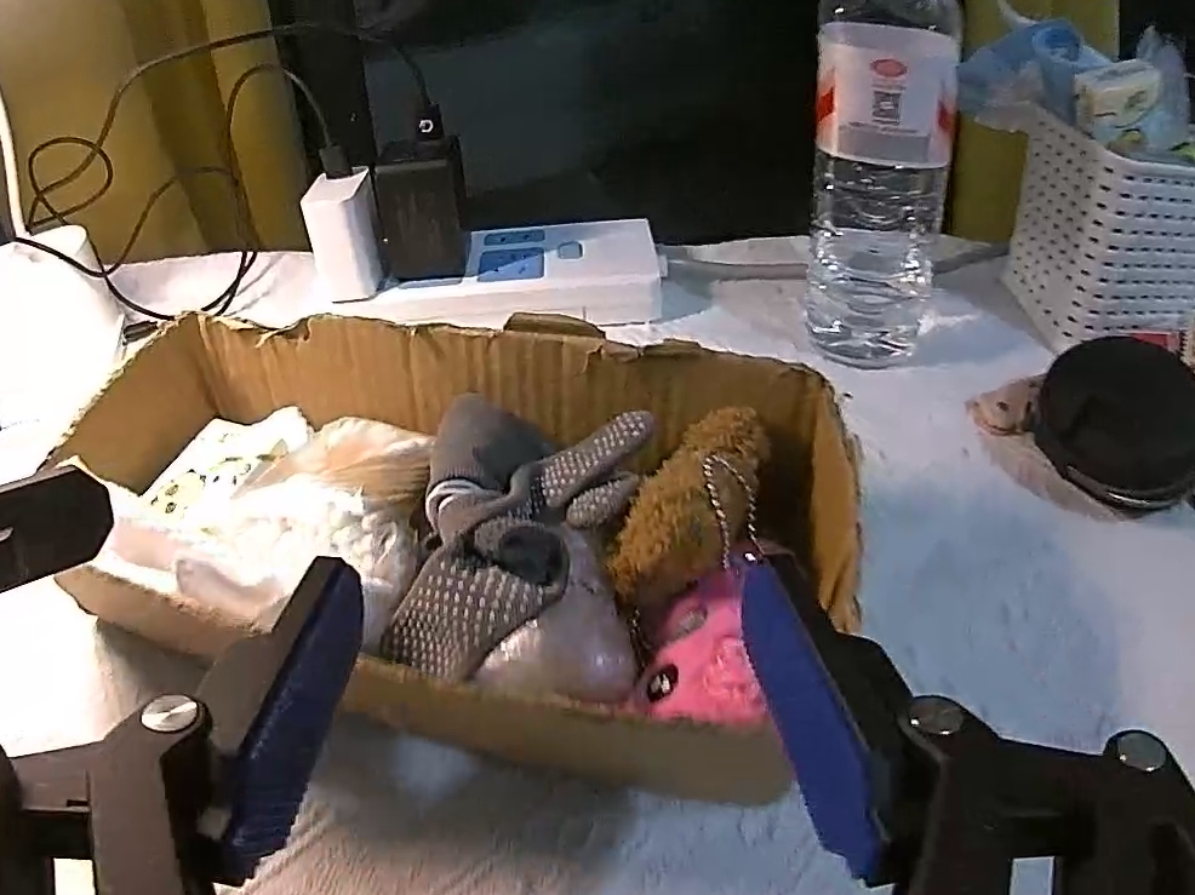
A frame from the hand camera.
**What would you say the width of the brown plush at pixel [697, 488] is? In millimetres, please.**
Best guess: 31 millimetres.

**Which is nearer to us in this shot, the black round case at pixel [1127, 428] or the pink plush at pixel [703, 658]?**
The pink plush, by the look of it.

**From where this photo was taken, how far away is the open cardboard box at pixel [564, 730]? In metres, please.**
0.156 metres or so.

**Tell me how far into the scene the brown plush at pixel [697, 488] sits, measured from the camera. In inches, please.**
The depth is 7.8 inches.

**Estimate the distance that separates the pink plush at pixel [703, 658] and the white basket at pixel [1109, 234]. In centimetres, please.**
Around 27.8 centimetres, point to point.

